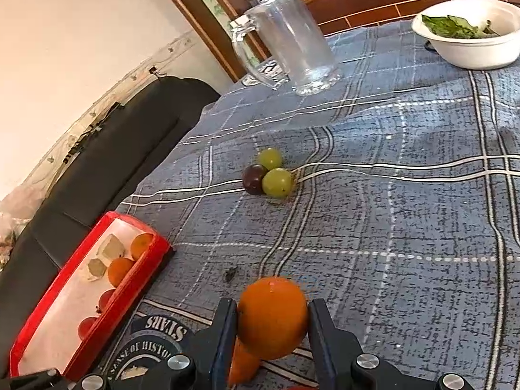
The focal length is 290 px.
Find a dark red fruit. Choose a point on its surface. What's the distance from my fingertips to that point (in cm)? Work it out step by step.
Where the fingertips would meet: pixel (272, 311), depth ≈ 12.9 cm
Dark red fruit: pixel (253, 176), depth ≈ 26.4 cm
Forward = object depth - fingertip depth = 26.4 - 12.9 = 13.5 cm
Right of the fingertips ≈ -1.7 cm
Down from the fingertips ≈ -8.7 cm
Distance = √(forward² + right² + down²) = √(13.5² + (-1.7)² + (-8.7)²) = 16.2 cm
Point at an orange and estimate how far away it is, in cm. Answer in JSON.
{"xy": [271, 306], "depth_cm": 11.1}
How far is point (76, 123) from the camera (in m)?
1.08
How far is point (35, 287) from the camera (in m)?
0.82
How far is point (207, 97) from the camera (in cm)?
130.1
